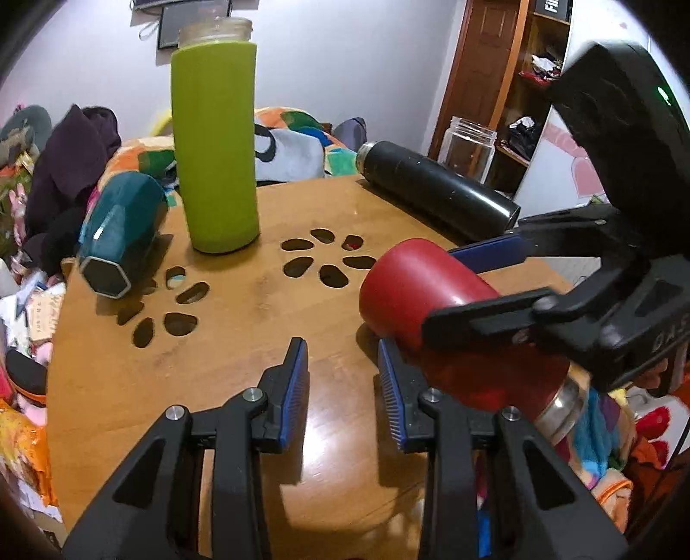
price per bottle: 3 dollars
Find the distance between the spot at [377, 100] and the camera. Roughly is fine. Answer in a sentence. Answer: In this image, the depth of the spot at [377, 100] is roughly 1798mm.
how far past the spot at [537, 317] is the spot at [216, 214], depth-wise
Roughly is fine. Answer in a sentence. Answer: In this image, the spot at [216, 214] is behind the spot at [537, 317] by roughly 108mm.
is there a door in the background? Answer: yes, there's a brown door at the back of the room.
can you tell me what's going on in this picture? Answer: a black gripper is reaching over a wooden surface with several bottle-like containers on it, while another gripper holds one of them in a cluttered room.
Measure how much further back the table @ [242, 353] is relative to the spot at [256, 440]. Roughly is fine. Answer in a sentence. Answer: The offset in depth of the table @ [242, 353] relative to the spot at [256, 440] is 76mm.
The spot at [476, 153] and the spot at [409, 427]: which is further from the camera? Answer in a sentence. Answer: Of the spot at [476, 153] and the spot at [409, 427], the one with the larger depth is the spot at [476, 153].
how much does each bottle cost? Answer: 3 dollars
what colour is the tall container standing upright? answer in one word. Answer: green
